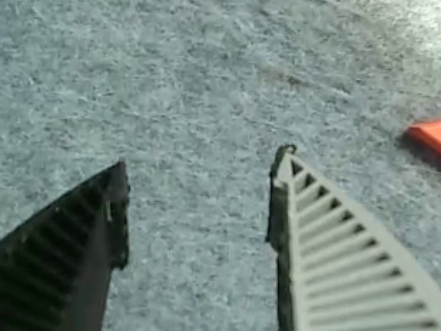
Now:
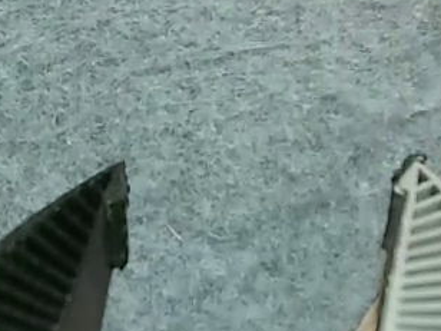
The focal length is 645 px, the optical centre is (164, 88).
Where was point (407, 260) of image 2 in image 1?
on the gripper
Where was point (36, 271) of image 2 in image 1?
on the gripper
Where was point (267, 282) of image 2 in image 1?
out of view
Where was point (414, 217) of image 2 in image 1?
on the gripper
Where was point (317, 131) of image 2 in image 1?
out of view
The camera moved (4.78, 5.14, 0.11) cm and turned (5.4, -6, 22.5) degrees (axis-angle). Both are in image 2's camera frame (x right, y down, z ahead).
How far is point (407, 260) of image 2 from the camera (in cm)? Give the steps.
In image 1: it moves with the camera, so can't triangulate
Depth by eye ≈ 9.5 cm
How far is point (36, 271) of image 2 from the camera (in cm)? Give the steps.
In image 1: it moves with the camera, so can't triangulate
Depth by eye ≈ 10.1 cm
